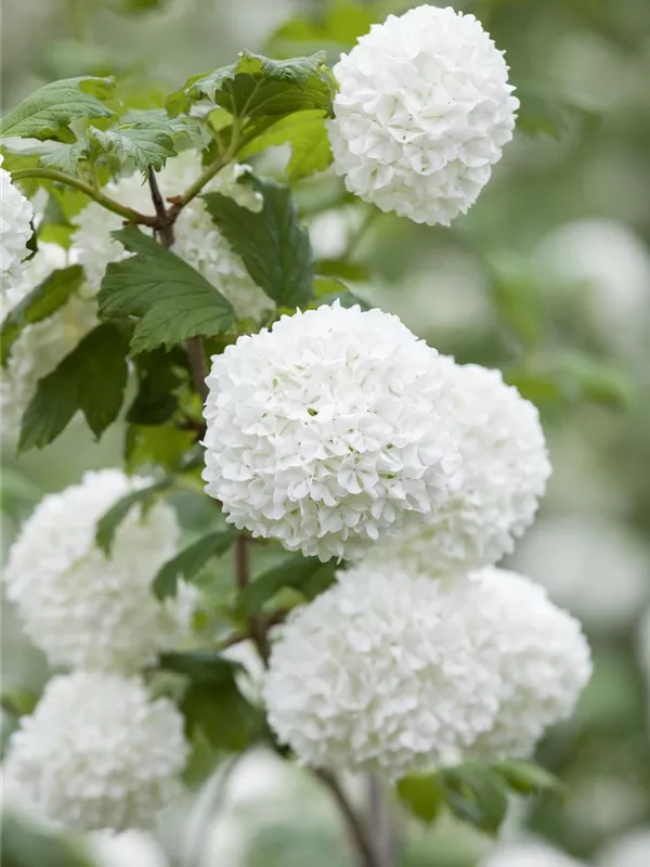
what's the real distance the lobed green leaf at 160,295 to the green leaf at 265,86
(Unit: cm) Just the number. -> 6.9
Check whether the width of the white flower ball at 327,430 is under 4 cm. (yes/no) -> No
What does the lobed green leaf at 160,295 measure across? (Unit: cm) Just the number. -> 3.9
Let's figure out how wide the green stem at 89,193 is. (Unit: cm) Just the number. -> 0.3
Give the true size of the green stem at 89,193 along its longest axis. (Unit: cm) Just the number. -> 4.6
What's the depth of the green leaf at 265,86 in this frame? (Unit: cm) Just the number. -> 58.3
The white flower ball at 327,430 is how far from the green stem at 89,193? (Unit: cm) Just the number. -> 11.3
